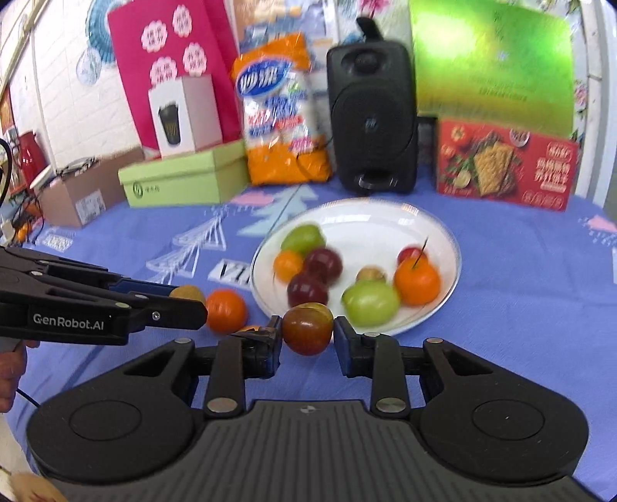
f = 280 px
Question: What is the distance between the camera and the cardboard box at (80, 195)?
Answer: Along the camera's viewing axis, the cardboard box at (80, 195) is 19.5 in out.

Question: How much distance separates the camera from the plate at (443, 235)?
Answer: From the viewpoint of this photo, the plate at (443, 235) is 10.5 in away.

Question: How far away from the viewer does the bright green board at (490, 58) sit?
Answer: The camera is separated from the bright green board at (490, 58) by 11.1 in.

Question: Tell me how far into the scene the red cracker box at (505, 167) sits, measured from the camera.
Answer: From the viewpoint of this photo, the red cracker box at (505, 167) is 12.5 in away.

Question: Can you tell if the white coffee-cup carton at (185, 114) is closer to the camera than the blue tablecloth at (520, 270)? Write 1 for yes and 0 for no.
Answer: 0

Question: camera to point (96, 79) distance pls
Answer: From the lens, point (96, 79) is about 21.9 in away.

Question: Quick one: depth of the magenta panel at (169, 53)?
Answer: The distance from the camera to the magenta panel at (169, 53) is 17.7 in.

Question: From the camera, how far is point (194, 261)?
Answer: From the lens, point (194, 261) is about 13.2 in away.

